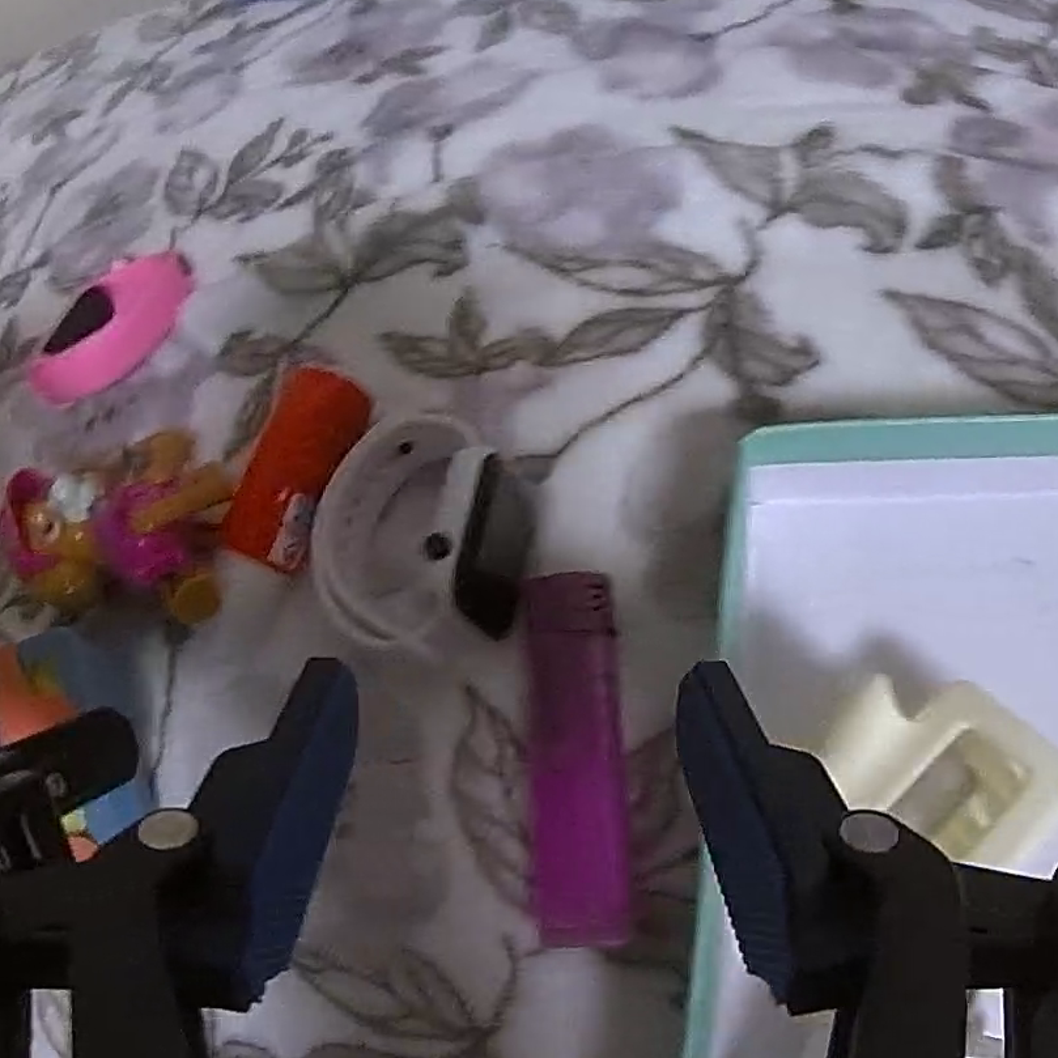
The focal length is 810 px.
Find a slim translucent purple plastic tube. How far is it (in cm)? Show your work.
Pixel: (570, 632)
Endpoints: (529, 761), (623, 758)
Apparent size = sqrt((623 - 529)^2 + (761 - 758)^2) = 94 px
True size: about 1.9 cm
Distance = focal length * true size / apparent size = 810 * 1.9 / 94 = 16.4 cm
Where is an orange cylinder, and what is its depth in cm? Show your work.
Pixel: (315, 420)
Endpoints: (256, 561), (338, 373)
Apparent size = sqrt((338 - 256)^2 + (561 - 373)^2) = 205 px
True size: about 5.0 cm
Distance = focal length * true size / apparent size = 810 * 5.0 / 205 = 19.8 cm
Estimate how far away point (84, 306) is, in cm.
25.1
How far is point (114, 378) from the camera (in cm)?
23.1
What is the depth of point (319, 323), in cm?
23.6
